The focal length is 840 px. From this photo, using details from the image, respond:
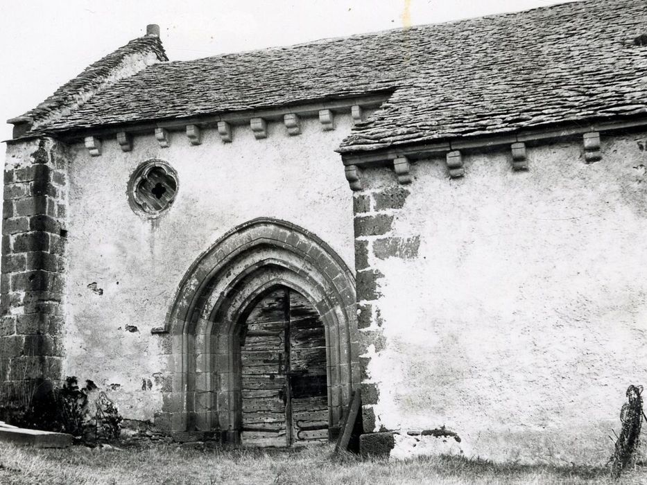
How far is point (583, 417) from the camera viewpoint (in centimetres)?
845

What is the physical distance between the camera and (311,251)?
38.6 feet

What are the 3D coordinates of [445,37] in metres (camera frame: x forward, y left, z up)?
(14.08, -2.05, 3.44)

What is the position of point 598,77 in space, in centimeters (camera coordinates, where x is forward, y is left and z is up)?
(994, -328, 196)

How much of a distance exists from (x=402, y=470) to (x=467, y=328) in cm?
174

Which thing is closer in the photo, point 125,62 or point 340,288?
point 340,288

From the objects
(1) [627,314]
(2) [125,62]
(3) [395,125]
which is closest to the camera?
(1) [627,314]

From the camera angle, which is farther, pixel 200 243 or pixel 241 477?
pixel 200 243

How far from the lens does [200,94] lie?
13.3 metres

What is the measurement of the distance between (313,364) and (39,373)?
397 cm

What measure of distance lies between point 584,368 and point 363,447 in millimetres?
2516

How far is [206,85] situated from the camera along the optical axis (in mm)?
13790

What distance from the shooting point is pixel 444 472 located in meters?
8.10

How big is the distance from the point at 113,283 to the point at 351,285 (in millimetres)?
3724

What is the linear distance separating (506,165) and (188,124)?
5153 millimetres

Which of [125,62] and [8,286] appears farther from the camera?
[125,62]

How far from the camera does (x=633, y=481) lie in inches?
291

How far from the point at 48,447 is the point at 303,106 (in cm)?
563

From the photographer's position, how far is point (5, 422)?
12063 millimetres

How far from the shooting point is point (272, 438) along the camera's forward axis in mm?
12223

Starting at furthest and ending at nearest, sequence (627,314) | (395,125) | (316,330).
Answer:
(316,330) > (395,125) > (627,314)

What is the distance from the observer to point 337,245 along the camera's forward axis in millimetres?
11632

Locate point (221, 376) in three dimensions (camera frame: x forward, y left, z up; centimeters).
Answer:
(1234, 149, -196)
